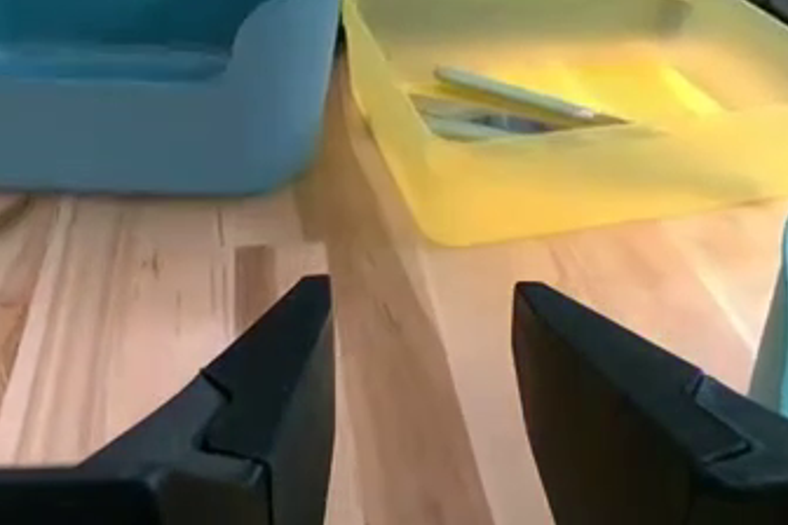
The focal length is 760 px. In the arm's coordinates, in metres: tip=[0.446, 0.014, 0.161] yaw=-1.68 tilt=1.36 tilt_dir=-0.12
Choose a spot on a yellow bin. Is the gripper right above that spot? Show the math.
Yellow bin: at (615, 130)
Going straight down, the gripper lands: below the picture
Error right in the picture ≈ 0.107 m
Error up in the picture ≈ 0.229 m
Picture right, in the arm's axes = (cos(yaw), sin(yaw)) = (cos(-1.68), sin(-1.68)) = (-0.109, -0.994)
Picture up, in the arm's axes = (-sin(yaw), cos(yaw)) = (0.994, -0.109)
Move = error right × picture right + error up × picture up = 0.107 × (-0.109, -0.994) + 0.229 × (0.994, -0.109) = (0.216, -0.131) m
Target = tip + move = (0.446, 0.014) + (0.216, -0.131) = (0.662, -0.117) m
Distance to move = √(0.216² + (-0.131)²) = 0.253 m
Lined up (within 0.02 m)? 0.253 ≥ 0.02, so no
